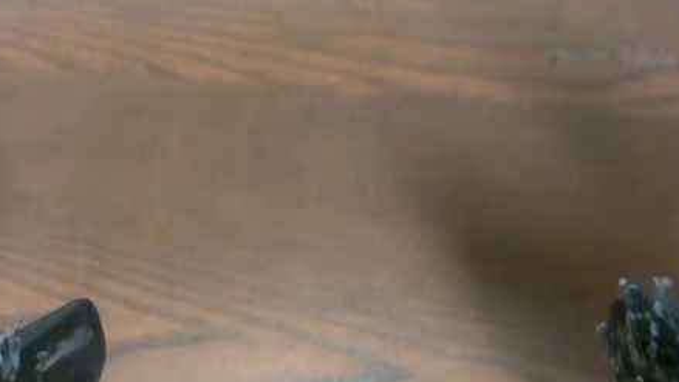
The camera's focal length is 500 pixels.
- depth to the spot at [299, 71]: 37.3 centimeters
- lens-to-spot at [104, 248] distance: 34.0 centimeters
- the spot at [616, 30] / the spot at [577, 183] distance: 12.5 centimeters
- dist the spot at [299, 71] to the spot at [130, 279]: 18.6 centimeters
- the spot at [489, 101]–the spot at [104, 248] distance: 27.9 centimeters
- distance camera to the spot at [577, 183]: 30.6 centimeters
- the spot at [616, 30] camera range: 34.5 centimeters
